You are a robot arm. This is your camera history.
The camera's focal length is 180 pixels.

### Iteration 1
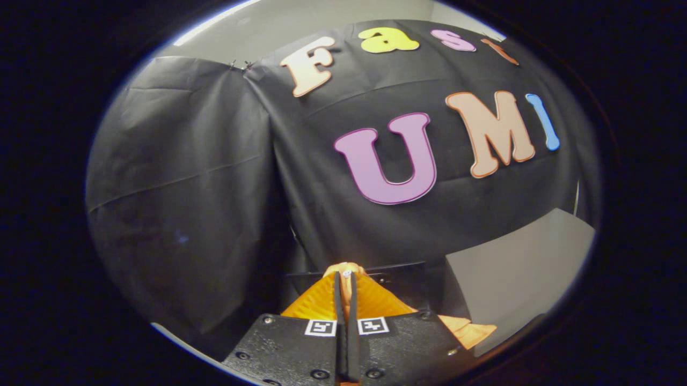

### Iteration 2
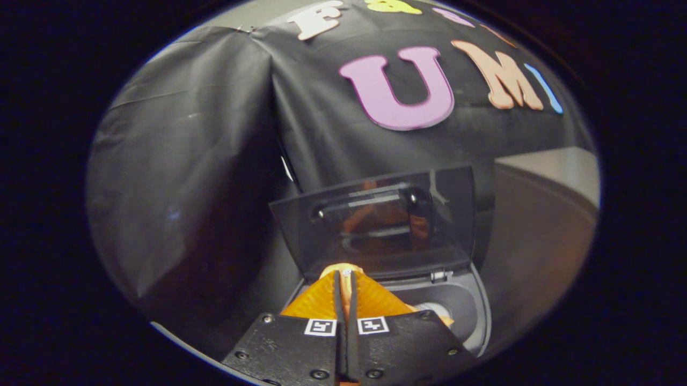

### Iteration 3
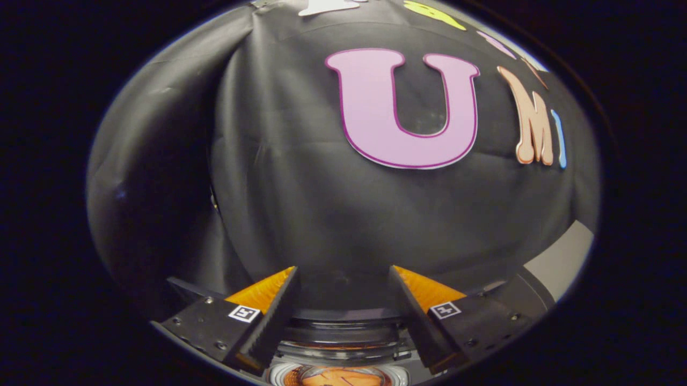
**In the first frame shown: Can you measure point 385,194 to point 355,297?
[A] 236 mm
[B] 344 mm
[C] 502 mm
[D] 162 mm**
[C] 502 mm

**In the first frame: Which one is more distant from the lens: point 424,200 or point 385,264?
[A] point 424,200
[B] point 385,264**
[B] point 385,264

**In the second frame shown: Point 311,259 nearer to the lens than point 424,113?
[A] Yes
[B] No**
[A] Yes

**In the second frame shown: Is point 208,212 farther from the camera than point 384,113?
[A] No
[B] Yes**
[A] No

